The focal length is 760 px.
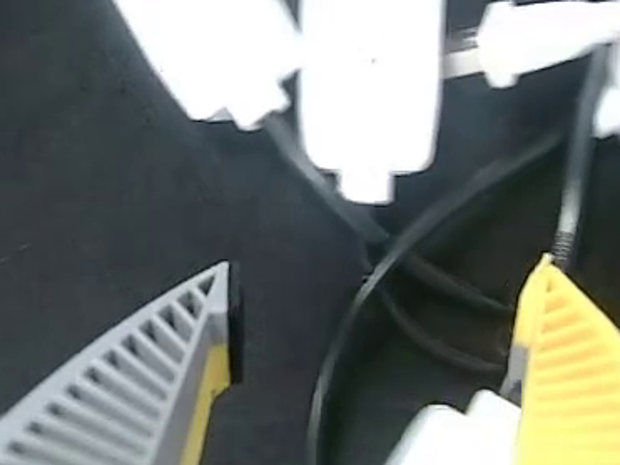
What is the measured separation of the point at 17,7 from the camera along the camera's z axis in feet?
0.618

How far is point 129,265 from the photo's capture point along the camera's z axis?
0.181 metres

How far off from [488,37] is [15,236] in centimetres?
12.0

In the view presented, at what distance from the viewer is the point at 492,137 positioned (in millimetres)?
187

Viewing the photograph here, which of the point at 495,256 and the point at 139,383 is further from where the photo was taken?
the point at 495,256

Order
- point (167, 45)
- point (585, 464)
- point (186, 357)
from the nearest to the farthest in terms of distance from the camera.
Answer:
point (585, 464), point (186, 357), point (167, 45)

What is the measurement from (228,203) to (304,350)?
0.129 ft

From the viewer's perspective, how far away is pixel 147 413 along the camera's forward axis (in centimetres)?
9.5

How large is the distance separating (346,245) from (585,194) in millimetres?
58

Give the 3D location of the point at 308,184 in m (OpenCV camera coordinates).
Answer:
(0.000, -0.012, 0.184)

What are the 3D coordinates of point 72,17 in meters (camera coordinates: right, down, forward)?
(-0.061, -0.055, 0.189)

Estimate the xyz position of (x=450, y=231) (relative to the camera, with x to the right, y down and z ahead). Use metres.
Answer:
(0.034, 0.000, 0.184)

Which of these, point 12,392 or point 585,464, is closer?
point 585,464

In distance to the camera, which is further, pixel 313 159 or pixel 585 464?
pixel 313 159

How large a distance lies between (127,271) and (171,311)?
0.229 ft

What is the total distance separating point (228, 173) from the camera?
0.605 feet

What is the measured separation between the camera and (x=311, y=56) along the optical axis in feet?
0.555

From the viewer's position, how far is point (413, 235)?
18.1 cm

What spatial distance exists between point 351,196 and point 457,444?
56 mm

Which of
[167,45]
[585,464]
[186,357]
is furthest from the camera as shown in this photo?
[167,45]

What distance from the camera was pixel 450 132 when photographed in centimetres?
18.7

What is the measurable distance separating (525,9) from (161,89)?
0.291 feet

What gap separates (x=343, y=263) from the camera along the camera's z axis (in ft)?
0.598
